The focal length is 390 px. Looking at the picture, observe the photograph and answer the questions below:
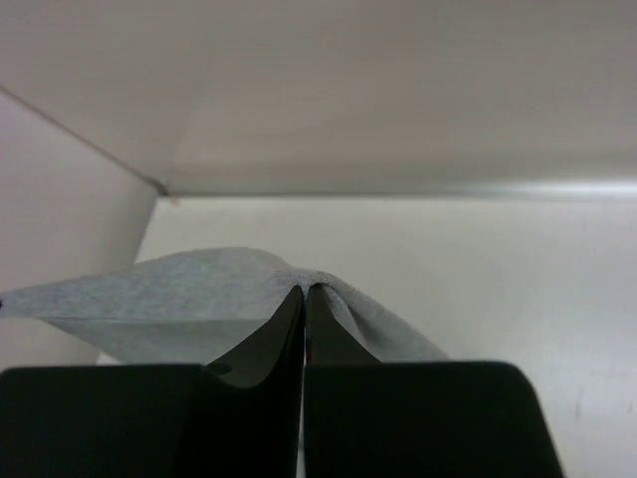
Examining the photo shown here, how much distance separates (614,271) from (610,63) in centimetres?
20.9

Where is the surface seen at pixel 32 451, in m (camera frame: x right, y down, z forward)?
(-0.022, 0.016, 0.030)

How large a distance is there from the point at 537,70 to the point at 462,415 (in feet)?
1.375

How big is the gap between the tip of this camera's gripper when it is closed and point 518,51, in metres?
0.328

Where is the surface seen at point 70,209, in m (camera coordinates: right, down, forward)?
(-0.485, -0.064, 0.752)

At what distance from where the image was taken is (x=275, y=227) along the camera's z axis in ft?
2.083

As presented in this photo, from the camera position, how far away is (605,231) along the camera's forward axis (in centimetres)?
42.7

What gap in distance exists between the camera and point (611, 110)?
1.267 ft

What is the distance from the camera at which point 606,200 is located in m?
0.436

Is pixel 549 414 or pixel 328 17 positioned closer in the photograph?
pixel 328 17

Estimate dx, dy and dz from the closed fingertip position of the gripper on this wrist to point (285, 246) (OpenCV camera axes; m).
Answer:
(-0.050, -0.013, 0.465)

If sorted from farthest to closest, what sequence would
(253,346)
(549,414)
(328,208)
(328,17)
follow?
1. (328,208)
2. (549,414)
3. (328,17)
4. (253,346)

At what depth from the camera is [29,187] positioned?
0.688m

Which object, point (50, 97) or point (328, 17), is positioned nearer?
point (328, 17)

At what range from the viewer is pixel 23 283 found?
2.255 ft

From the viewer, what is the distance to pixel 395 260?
524mm

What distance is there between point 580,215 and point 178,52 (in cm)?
50.3

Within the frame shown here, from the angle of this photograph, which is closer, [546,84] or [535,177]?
[546,84]

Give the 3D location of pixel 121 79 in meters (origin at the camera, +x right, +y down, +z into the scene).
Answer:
(-0.276, -0.227, 0.539)

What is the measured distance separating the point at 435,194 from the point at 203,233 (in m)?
0.408

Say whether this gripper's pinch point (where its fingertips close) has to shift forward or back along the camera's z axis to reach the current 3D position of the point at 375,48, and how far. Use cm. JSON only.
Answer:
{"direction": "forward", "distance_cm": 23.2}

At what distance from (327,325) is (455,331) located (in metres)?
0.400

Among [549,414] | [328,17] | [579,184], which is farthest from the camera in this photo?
[579,184]

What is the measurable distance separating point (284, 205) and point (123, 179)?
43.2cm

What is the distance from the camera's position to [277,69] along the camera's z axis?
1.459 ft

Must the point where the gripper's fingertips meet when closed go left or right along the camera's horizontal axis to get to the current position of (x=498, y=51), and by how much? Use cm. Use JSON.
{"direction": "right", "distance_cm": 16.6}

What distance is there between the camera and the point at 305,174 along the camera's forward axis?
649 mm
